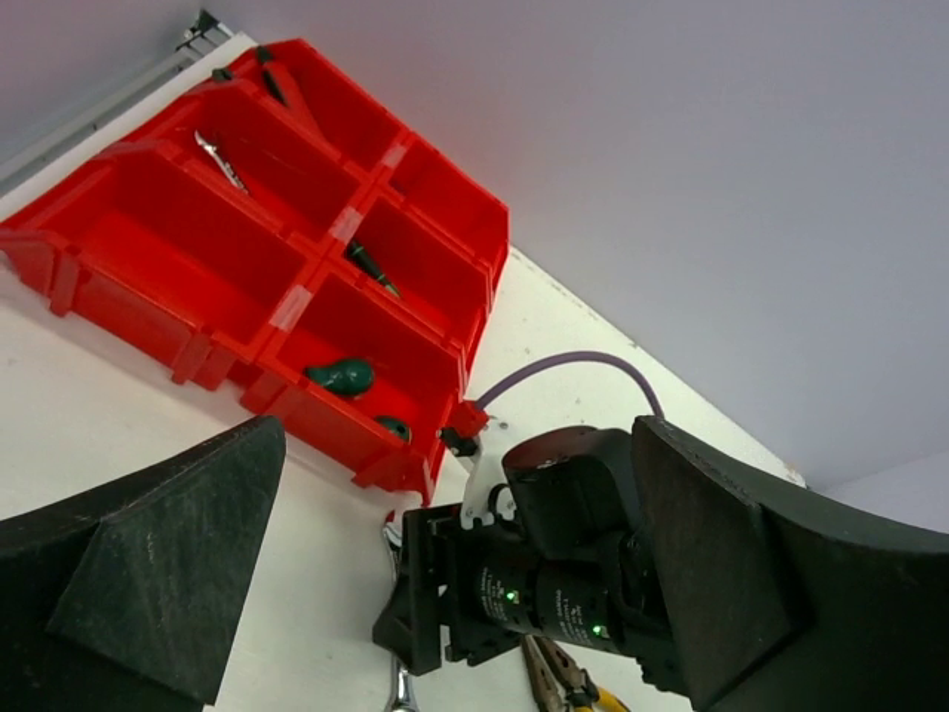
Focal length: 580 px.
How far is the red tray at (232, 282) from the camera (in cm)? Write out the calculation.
Real span: about 34.0 cm
Edge pixels: (119, 143), (474, 346)
Span in pixels = sqrt((474 - 119)^2 + (346 - 143)^2) = 409 px
Distance = focal length * real span / span in pixels = 580 * 34.0 / 409 = 48.2 cm
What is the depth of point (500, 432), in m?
0.380
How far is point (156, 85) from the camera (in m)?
0.565
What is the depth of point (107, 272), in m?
0.350
